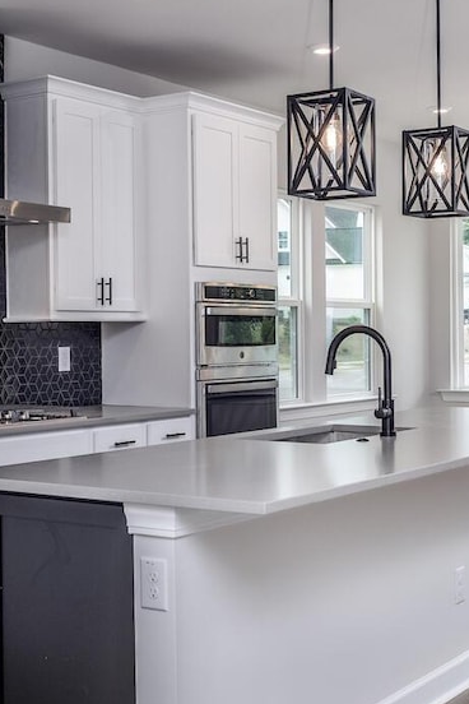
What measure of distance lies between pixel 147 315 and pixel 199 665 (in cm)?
303

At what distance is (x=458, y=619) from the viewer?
3897 millimetres

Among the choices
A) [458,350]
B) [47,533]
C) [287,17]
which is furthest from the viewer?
[458,350]

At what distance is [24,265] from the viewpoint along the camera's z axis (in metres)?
5.08

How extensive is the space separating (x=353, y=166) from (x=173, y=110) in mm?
2259

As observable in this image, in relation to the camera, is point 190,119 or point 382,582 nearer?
point 382,582

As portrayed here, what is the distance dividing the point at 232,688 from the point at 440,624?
122 cm

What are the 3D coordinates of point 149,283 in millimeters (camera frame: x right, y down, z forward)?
(-425, -343, 5549)

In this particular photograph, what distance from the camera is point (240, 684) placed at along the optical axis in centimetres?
282

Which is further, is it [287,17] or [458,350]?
[458,350]

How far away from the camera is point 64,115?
504 centimetres

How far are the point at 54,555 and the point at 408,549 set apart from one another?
1.30m

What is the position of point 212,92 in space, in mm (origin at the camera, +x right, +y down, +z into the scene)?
(-132, -1532, 6504)

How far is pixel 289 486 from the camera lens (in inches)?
98.3

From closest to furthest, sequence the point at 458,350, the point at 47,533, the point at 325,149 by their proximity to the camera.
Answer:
the point at 47,533 → the point at 325,149 → the point at 458,350

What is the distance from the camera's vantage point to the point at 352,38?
5.31 metres

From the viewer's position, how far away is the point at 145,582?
2637mm

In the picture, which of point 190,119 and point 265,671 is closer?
point 265,671

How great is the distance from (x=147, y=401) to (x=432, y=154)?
86.5 inches

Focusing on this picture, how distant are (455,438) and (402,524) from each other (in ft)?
1.18

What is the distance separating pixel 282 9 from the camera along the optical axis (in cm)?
479

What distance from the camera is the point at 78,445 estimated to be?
473 cm

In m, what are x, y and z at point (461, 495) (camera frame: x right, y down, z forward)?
(0.80, 0.51, 3.91)
